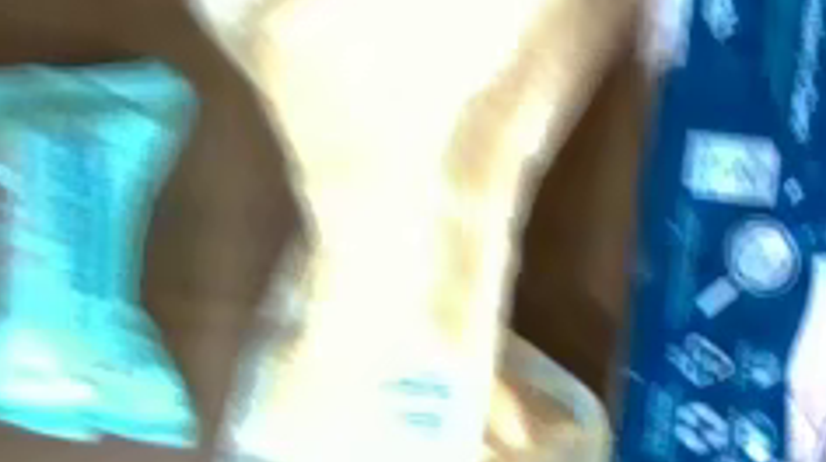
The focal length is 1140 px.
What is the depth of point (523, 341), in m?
0.35
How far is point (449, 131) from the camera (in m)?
0.34
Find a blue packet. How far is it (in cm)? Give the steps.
Position in the image: (64, 134)
Endpoints: (40, 68), (40, 432)
Apparent span = 432 - 68 = 364 px
Actual span ≈ 11.6 cm
Depth = focal length × actual span / apparent span = 1140 × 11.6 / 364 = 36.3 cm
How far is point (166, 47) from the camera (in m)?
0.38
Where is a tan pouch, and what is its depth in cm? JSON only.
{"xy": [421, 19], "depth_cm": 33.7}
